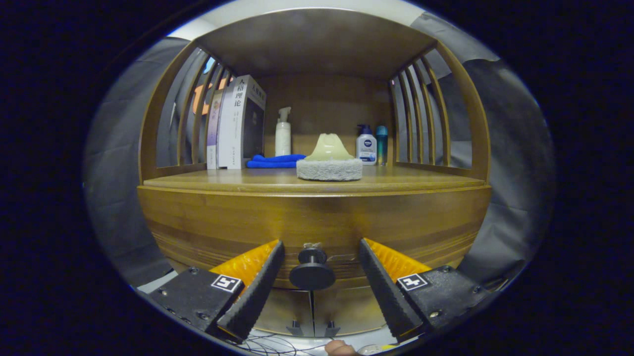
| distance camera to the blue cloth near (275,161) (mm) | 329 |
| the white pump bottle near (283,133) minus the drawer near (317,220) depth (mm) | 280 |
| distance between the white pump bottle near (283,133) and the pale handle near (329,149) (mm) | 297 |
| lens-to-pale handle near (329,149) distance (mm) | 160 |
| distance from camera to the wooden cabinet near (198,222) (mm) | 128 |
| point (231,189) camera depth (mm) | 129 |
